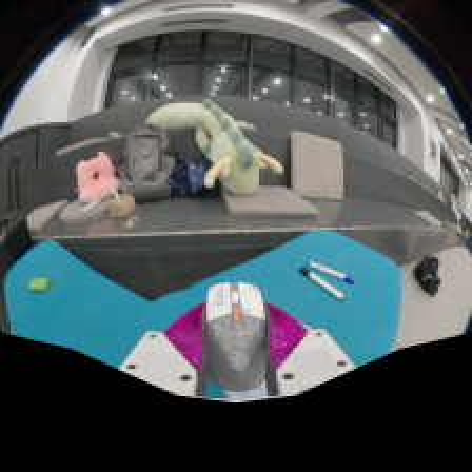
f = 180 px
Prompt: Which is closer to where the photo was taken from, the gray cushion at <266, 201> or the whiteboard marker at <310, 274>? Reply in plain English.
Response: The whiteboard marker is closer to the camera.

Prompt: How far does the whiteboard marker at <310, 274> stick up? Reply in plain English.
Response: It's 1.6 cm tall.

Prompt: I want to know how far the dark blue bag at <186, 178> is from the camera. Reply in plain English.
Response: The depth is 94.7 cm.

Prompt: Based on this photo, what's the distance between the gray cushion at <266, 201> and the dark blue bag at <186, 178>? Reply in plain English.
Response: Estimated: 44.7 cm.

